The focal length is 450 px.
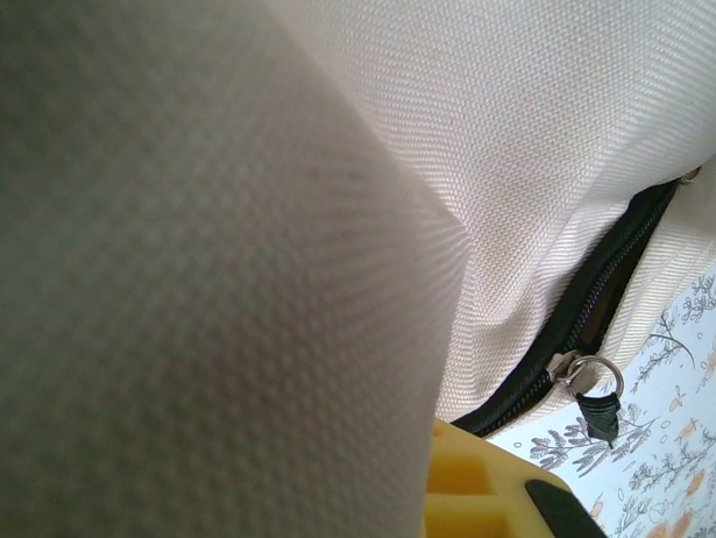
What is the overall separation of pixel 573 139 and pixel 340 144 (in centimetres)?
5.8

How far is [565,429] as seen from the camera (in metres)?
0.198

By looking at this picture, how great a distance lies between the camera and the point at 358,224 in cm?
6.2

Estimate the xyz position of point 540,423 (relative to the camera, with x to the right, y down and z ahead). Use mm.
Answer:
(76, 64, 187)

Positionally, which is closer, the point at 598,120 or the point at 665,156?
the point at 598,120

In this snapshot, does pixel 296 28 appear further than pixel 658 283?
No

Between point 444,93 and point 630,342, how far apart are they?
9.6 centimetres

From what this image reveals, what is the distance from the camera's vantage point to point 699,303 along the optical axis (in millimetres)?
233

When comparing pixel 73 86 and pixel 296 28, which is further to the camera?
pixel 296 28

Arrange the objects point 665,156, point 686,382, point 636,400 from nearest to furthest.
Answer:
point 665,156
point 636,400
point 686,382

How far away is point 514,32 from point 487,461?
73 mm

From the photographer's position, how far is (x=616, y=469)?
237mm

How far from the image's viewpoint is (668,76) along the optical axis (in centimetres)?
9.3

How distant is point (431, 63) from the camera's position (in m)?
0.078

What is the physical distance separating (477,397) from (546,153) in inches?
2.24

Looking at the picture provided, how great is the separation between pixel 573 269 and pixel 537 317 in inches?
0.75

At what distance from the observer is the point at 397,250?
0.225ft

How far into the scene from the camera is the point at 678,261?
14.1 cm

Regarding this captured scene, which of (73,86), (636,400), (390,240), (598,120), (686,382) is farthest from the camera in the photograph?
(686,382)

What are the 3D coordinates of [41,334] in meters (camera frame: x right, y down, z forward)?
(-0.026, 0.005, 0.037)

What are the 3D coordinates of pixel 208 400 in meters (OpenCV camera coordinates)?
(-0.014, 0.013, 0.043)

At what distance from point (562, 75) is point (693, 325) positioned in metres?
0.217

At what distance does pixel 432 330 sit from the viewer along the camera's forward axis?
0.073 metres
